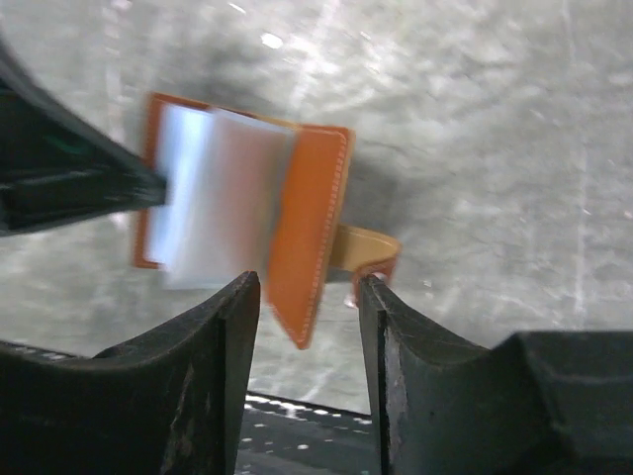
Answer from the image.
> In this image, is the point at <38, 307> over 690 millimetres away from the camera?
no
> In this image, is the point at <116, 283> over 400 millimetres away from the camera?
no
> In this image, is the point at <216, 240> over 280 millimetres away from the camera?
no
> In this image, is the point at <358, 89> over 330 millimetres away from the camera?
no
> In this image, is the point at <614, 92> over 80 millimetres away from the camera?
yes
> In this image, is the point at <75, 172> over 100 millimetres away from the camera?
yes
